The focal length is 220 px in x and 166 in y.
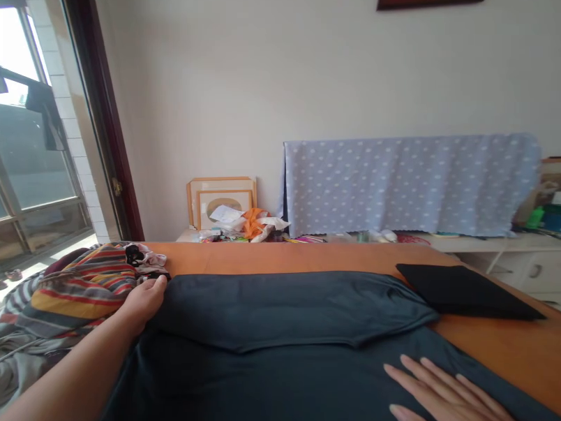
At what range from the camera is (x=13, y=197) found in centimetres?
174.4

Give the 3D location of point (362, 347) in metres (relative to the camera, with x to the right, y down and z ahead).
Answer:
(0.126, 0.298, 0.424)

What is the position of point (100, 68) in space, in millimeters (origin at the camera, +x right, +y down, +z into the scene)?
(-877, -937, 889)

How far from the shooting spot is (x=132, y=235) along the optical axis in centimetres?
132.0

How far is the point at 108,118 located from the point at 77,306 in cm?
121.9

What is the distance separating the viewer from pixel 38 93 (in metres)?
1.393

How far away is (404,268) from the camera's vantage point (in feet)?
2.299

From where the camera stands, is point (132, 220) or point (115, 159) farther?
point (132, 220)

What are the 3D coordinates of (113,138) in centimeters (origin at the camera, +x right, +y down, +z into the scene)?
(-91.1, -53.3, 103.4)

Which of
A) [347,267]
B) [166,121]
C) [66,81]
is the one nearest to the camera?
[347,267]

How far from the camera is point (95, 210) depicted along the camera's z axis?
3.929 ft

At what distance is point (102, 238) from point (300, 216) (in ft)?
4.372

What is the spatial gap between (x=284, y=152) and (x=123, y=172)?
95.1 centimetres

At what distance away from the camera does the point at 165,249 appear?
2.476 ft

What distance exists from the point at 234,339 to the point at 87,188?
1391 millimetres

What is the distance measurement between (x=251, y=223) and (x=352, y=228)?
0.632 m

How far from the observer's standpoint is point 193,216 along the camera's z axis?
1.542m

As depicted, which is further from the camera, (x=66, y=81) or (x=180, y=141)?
(x=180, y=141)

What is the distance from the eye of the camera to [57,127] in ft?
5.314

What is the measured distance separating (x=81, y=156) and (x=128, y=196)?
39.6cm

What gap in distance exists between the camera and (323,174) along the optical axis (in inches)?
53.41

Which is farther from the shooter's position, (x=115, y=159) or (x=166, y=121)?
(x=166, y=121)

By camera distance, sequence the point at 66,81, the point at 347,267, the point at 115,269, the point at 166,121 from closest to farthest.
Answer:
the point at 115,269, the point at 347,267, the point at 66,81, the point at 166,121
